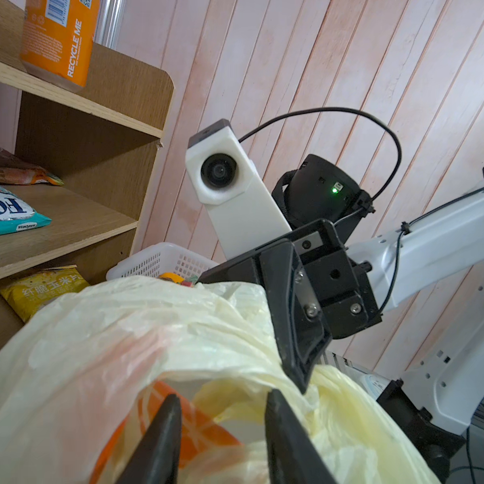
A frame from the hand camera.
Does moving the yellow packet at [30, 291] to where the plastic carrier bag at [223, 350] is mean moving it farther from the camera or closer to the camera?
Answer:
closer
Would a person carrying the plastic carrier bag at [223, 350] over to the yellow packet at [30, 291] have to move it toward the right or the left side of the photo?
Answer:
left
